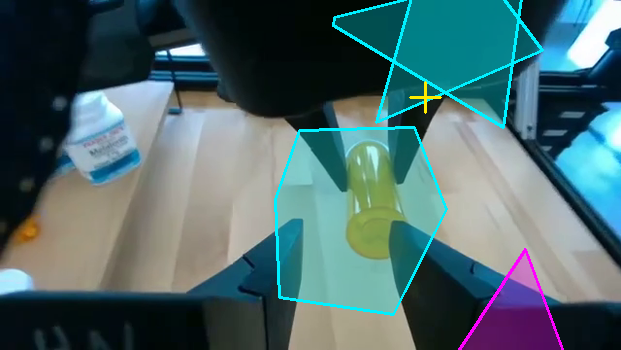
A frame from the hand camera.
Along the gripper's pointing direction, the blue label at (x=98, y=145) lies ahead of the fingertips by 7 inches.
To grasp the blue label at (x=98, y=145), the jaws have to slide left.
